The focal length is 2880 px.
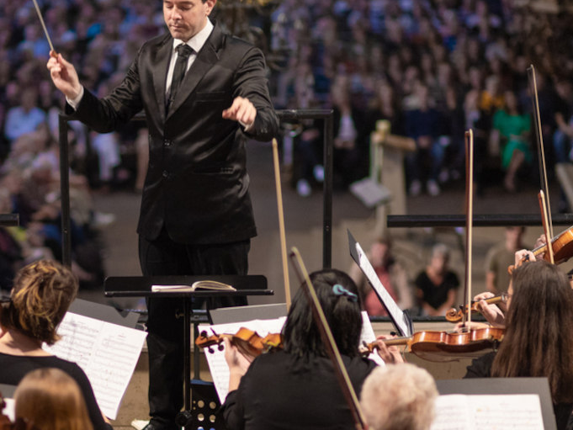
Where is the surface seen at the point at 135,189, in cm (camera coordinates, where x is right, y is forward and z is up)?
(-165, 3143, 28)

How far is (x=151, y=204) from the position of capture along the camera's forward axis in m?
9.39

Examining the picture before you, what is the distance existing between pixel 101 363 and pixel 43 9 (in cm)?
3265

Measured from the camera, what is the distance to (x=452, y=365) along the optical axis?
35.1 feet

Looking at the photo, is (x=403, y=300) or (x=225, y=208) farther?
(x=403, y=300)

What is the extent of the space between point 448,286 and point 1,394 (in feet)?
40.2

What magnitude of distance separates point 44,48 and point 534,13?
820 centimetres

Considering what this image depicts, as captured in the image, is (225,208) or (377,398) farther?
(225,208)

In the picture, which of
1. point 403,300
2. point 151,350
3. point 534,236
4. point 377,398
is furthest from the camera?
point 534,236

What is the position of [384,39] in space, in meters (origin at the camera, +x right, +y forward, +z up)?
(1.36, 39.90, 2.42)

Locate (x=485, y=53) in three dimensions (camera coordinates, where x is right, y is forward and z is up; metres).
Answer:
(2.58, 37.53, 2.10)

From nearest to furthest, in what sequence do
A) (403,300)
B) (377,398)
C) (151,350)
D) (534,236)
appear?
(377,398) < (151,350) < (403,300) < (534,236)

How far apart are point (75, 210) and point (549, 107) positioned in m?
7.68

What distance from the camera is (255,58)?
30.6ft

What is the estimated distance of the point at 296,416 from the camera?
7.10 meters

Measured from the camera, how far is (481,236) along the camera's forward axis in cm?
2912

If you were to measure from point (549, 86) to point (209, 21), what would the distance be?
2093 centimetres

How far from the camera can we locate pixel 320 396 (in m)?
7.12

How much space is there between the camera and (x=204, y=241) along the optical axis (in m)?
9.29

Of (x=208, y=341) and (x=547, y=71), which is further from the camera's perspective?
(x=547, y=71)

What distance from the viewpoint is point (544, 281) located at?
302 inches

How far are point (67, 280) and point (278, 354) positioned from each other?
1.87 feet

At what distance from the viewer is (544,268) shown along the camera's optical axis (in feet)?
25.4
